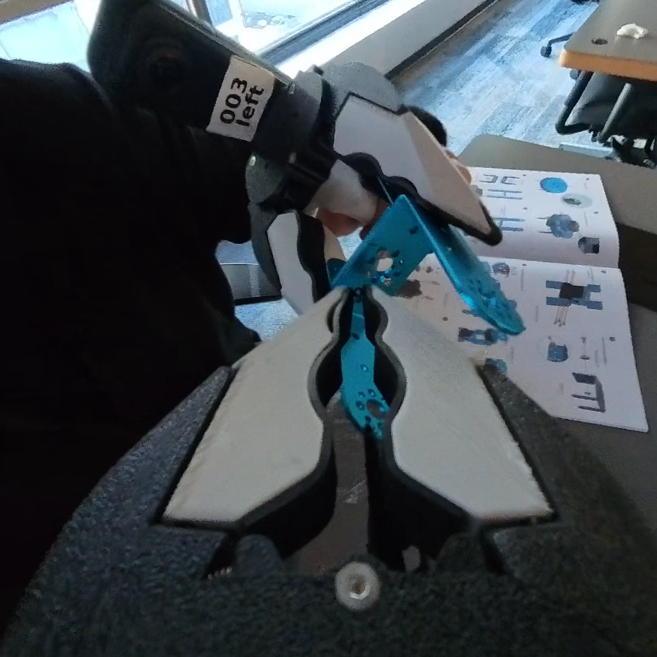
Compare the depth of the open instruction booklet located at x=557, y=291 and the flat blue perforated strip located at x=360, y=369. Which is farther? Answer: the open instruction booklet
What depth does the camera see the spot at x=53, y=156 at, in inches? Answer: 11.9 in
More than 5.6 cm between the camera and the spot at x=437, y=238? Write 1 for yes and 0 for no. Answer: 1
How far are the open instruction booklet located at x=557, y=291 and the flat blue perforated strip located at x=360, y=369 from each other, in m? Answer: 0.390 m
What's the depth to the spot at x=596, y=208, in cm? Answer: 51.5 cm
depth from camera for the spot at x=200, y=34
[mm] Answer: 182 mm
